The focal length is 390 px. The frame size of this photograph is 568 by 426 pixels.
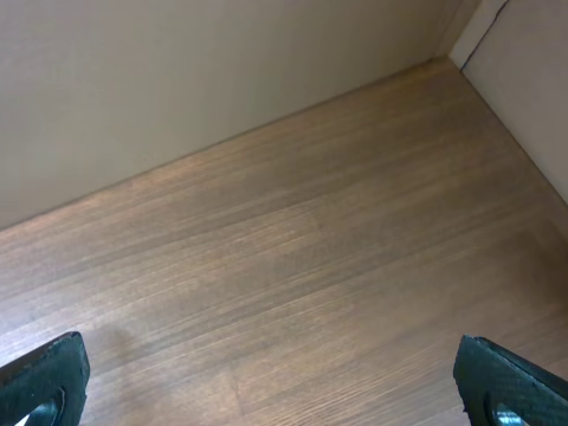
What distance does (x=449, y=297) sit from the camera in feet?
1.560

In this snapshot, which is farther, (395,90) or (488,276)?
(395,90)

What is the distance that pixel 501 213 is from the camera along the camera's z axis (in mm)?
516

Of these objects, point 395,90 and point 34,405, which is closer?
point 34,405

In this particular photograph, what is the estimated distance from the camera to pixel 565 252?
496mm

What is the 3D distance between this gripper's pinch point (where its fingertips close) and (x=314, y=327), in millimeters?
383

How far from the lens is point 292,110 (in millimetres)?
564

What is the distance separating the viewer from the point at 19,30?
0.296 meters

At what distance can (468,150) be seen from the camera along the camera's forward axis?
1.813ft

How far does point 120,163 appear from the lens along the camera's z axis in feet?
1.634

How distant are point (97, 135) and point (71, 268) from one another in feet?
0.592

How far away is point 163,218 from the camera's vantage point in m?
0.516

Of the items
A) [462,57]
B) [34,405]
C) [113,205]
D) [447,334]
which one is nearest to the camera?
[34,405]

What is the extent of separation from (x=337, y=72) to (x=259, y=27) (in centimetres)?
16.4

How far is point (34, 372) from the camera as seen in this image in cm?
7.3

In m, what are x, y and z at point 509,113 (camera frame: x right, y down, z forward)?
(0.331, -0.147, 0.561)

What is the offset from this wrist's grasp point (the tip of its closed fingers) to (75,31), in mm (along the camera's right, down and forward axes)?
(-174, -186, 221)

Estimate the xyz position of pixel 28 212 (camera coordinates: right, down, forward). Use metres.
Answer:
(-0.338, -0.001, 0.503)

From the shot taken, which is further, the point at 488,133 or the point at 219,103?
the point at 488,133

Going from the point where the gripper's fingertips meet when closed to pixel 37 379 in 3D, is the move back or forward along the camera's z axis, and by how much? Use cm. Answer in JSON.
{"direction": "back", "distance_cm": 2.1}

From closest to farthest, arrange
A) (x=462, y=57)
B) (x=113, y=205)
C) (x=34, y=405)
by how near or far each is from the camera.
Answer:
(x=34, y=405)
(x=113, y=205)
(x=462, y=57)

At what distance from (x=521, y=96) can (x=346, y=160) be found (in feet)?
0.844

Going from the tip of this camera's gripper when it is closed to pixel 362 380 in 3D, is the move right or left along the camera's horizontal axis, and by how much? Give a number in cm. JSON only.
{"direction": "right", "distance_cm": 9.1}

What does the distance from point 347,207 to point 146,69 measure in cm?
29.6

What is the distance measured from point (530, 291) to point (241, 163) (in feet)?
1.344

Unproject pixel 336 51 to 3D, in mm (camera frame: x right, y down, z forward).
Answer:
(67, -206, 488)

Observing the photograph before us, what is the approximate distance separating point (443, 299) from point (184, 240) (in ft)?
1.105
